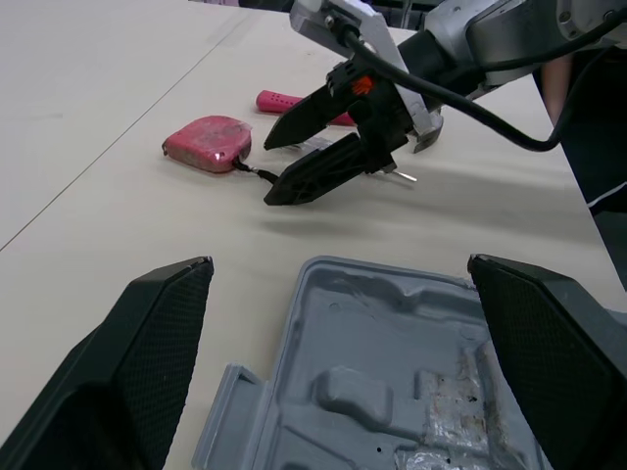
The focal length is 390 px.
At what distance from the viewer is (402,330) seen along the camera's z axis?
0.213 m

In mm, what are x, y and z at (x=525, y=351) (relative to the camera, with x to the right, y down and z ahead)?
(44, 23, 77)

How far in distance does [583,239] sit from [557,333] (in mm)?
266

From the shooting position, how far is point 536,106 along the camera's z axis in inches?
16.72

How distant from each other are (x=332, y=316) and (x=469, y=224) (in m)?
0.139

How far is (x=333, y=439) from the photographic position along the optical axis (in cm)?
17.0

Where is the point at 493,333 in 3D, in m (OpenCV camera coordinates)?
(0.044, 0.023, 0.091)

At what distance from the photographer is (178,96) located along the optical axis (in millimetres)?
419

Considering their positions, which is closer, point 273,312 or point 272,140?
point 273,312

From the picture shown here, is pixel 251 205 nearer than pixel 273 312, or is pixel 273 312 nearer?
pixel 273 312

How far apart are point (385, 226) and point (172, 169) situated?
7.24 inches

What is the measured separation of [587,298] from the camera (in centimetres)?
6.9

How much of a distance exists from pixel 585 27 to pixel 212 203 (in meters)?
0.260

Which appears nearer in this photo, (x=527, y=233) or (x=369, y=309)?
(x=369, y=309)

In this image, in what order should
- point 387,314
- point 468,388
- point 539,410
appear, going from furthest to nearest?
point 387,314 > point 468,388 > point 539,410

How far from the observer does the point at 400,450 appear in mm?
169

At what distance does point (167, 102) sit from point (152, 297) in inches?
15.49

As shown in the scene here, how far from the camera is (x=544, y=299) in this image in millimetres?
71

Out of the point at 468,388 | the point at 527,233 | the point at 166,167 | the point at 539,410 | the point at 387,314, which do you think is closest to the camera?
the point at 539,410

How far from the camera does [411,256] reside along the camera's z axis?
0.858 feet

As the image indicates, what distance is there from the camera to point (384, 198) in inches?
11.95

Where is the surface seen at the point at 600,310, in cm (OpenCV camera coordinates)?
(5.1, 1.3, 6.6)

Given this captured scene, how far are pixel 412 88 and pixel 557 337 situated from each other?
0.549ft
